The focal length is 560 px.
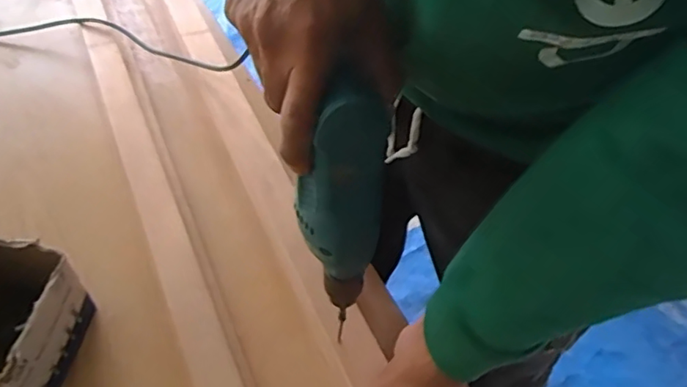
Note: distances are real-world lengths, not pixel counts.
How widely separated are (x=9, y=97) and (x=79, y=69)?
10.5cm

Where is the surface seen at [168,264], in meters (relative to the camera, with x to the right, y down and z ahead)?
(-0.185, 0.075, 0.593)

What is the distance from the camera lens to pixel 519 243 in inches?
13.14

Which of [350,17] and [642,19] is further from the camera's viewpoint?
[350,17]

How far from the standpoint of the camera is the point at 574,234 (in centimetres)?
30.3

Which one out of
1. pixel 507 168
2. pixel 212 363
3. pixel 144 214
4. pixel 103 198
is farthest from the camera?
pixel 103 198

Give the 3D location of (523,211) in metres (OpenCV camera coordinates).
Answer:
(0.105, 0.010, 0.332)

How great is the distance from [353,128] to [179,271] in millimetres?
331

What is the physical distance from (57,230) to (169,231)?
16.3 cm

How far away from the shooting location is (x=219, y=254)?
2.055 ft

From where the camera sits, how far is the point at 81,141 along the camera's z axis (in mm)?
765

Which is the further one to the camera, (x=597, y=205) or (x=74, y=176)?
(x=74, y=176)

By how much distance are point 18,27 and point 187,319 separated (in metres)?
0.602

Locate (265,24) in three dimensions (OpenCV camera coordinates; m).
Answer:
(-0.045, -0.097, 0.323)

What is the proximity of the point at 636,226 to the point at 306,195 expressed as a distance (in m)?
0.199

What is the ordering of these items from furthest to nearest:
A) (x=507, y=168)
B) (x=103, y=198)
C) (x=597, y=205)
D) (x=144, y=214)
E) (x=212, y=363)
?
(x=103, y=198), (x=144, y=214), (x=212, y=363), (x=507, y=168), (x=597, y=205)

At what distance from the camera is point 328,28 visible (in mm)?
319

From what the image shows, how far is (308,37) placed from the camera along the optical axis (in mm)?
316

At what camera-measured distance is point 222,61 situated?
78.0 centimetres

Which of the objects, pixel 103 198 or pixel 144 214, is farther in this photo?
pixel 103 198

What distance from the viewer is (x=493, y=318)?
0.351 metres

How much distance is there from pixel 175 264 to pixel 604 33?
47.1 centimetres

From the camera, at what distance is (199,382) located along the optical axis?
0.537 metres
